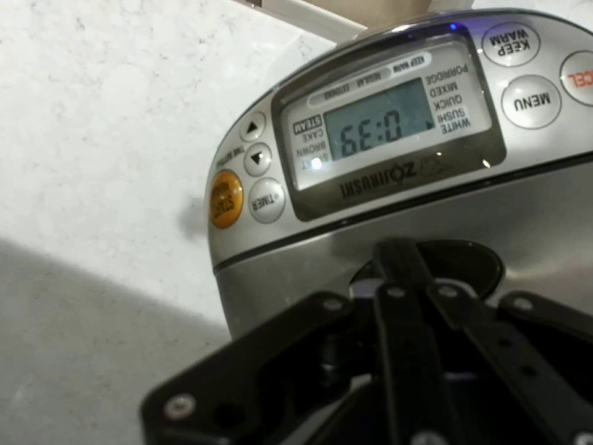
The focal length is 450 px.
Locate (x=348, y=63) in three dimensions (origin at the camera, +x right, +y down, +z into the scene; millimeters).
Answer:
(22, -67, 192)

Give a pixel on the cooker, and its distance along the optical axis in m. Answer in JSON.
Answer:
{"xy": [581, 210], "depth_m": 0.157}

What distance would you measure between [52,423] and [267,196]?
550 mm

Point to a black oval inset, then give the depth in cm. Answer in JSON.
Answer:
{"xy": [467, 262], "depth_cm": 16.5}

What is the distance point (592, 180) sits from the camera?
0.511 ft

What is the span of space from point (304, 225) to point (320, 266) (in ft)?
0.058

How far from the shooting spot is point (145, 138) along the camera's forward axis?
38.8 cm

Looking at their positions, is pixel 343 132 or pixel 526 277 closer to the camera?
pixel 526 277

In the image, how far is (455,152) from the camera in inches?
6.55

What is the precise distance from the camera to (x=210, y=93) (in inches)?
14.20

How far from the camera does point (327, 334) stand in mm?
114

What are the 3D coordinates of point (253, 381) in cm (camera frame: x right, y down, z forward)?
(-0.9, 3.2, 9.3)

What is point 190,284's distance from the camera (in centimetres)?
44.5

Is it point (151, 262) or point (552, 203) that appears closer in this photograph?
point (552, 203)

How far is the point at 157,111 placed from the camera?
37.6 cm

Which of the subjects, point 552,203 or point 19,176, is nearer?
point 552,203

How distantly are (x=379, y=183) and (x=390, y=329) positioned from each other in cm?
8.3

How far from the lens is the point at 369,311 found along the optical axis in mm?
125

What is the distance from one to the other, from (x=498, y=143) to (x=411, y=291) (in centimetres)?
7.1
